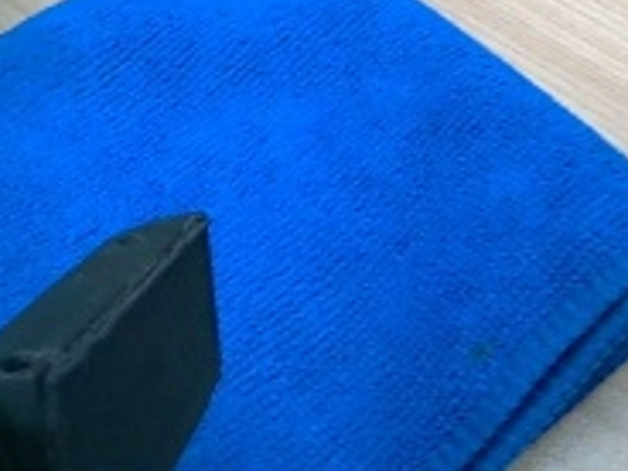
**Question:** Relative to the camera, is the surface at [97, 5] farther off than the surface at [332, 250]? Return JSON.
**Answer:** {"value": true}

**Question:** please estimate depth for the surface at [527, 220]
Answer in cm. Round it. Return JSON.
**Answer:** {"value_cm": 13}

**Question:** the depth at the surface at [8, 445]? Answer in cm. Round it. Return JSON.
**Answer:** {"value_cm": 7}

**Question:** How far from the camera would you say the surface at [233, 373] is? Answer in cm. Round it. Return JSON.
**Answer:** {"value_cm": 13}

